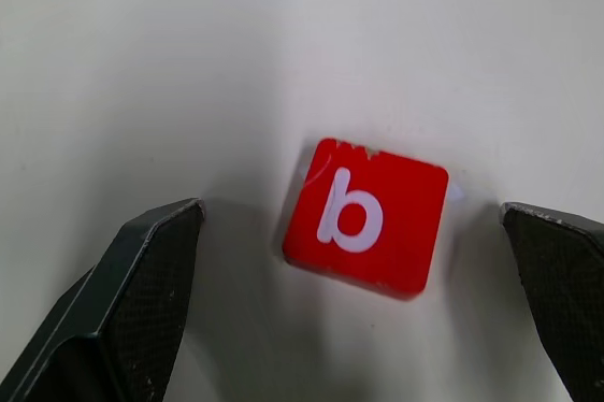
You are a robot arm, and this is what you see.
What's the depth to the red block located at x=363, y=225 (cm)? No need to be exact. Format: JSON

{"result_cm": 10}

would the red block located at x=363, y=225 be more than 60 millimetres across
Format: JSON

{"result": false}

